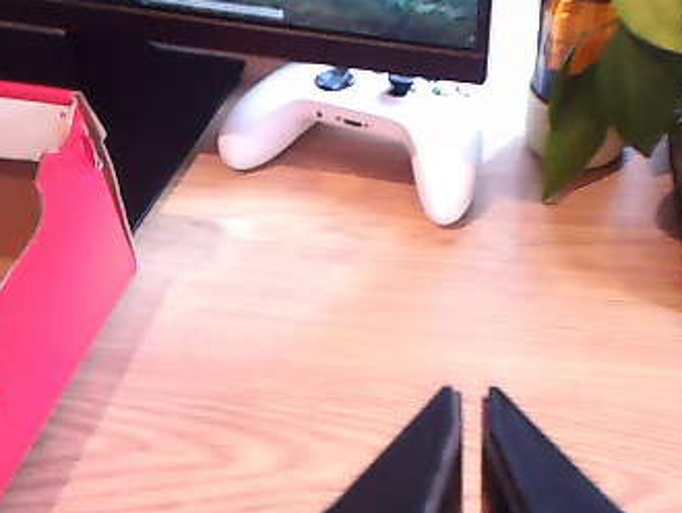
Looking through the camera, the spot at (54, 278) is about 426 millimeters away.
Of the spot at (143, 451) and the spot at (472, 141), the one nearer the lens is the spot at (143, 451).
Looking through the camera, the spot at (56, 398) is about 446 millimeters away.
